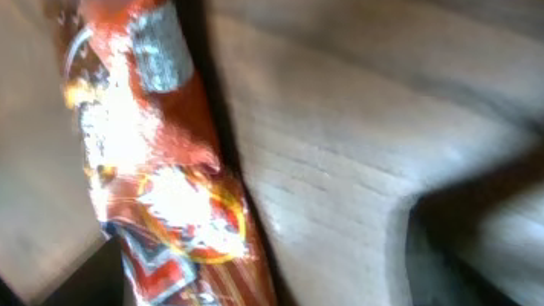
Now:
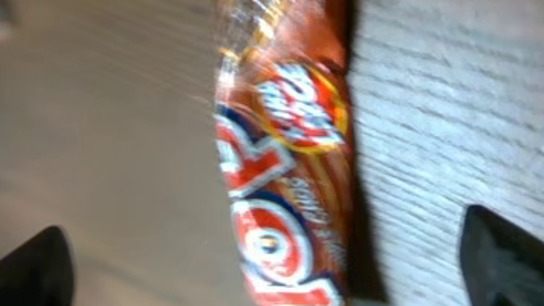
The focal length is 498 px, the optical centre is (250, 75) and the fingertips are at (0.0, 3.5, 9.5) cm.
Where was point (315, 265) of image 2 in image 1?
out of view
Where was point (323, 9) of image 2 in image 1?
[159, 120]
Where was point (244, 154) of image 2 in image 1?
[143, 269]
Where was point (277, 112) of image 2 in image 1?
[169, 222]
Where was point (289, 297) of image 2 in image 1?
out of view
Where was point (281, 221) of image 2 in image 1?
out of view
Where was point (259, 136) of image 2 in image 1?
[155, 250]
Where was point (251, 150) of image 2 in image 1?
[149, 265]
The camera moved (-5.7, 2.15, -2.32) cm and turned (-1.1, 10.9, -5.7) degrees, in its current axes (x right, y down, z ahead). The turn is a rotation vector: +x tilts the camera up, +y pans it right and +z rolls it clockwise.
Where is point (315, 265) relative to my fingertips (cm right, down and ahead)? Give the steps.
In image 1: out of view, so can't triangulate
Depth ≈ 15.4 cm
Right of the camera = (x - centre x) · depth / focal length = (315 - 250) · 15.4 / 498 = 2.0 cm
Down from the camera = (y - centre y) · depth / focal length = (265 - 75) · 15.4 / 498 = 5.9 cm
From the fingertips = (right, down, depth) - fingertips = (2.0, 5.9, 15.4) - (0.0, 3.5, 9.5) = (2.0, 2.4, 5.9) cm
Between the fingers? no
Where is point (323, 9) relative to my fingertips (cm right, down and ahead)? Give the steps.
In image 1: (159, 120)
Lens distortion: small
Without the rotation = (159, 120) rotated by (1.1, -10.9, 5.7) degrees = (53, 98)
Parallax in x = 53 - 323 = -270 px
Pixels from centre = 53 - 250 = -197 px
Depth = (focal length · move right - pixels from centre · move ahead) / parallax = (498 · (-5.7) - (-197) · (-2.32)) / (-270) = (-2838.6 - 457.04) / (-270) = -3295.64 / (-270) = 12.2 cm
Right of the camera = (x - centre x) · depth / focal length = (323 - 250) · 12.2 / 498 = 1.8 cm
Down from the camera = (y - centre y) · depth / focal length = (9 - 75) · 12.2 / 498 = -1.6 cm
From the fingertips = (right, down, depth) - fingertips = (1.8, -1.6, 12.2) - (0.0, 3.5, 9.5) = (1.8, -5.1, 2.7) cm
Between the fingers? no
